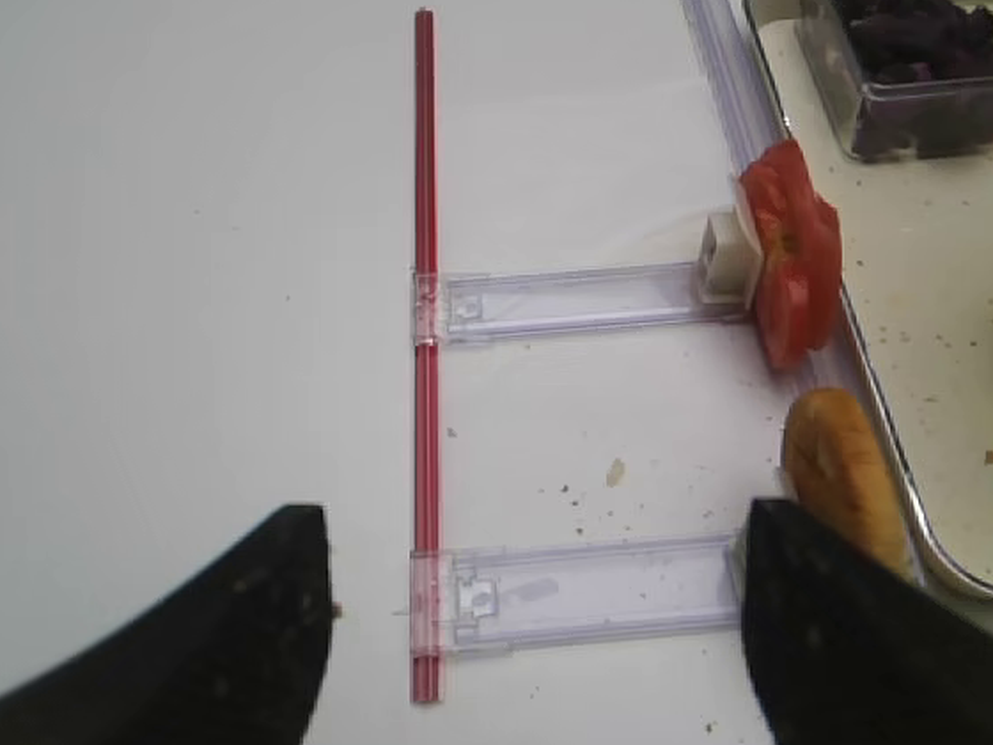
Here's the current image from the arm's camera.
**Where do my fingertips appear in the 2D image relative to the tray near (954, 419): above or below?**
The fingertips appear below the tray near (954, 419) in the 2D image.

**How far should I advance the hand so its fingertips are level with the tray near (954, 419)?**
Around 20.6 cm forward.

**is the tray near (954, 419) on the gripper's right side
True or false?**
True.

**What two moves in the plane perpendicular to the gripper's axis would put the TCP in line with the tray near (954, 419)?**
You'd move 16.6 cm right and 7.5 cm down.

